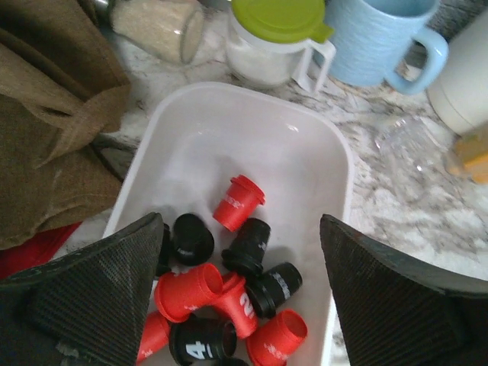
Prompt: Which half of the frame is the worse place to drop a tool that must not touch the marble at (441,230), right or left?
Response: right

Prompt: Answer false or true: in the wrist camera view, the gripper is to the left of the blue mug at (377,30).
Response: true

